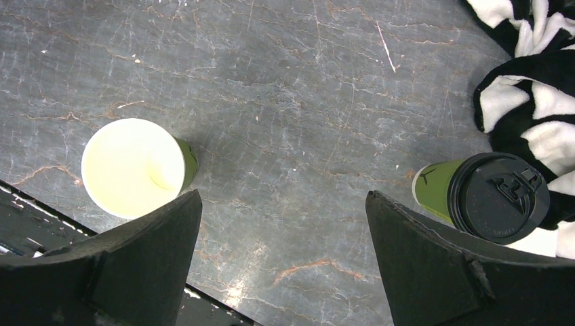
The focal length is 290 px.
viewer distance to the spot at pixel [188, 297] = 0.37 metres
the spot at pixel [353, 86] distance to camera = 0.37 metres
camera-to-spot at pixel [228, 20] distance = 0.36 metres
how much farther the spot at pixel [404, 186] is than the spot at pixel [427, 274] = 0.30 metres
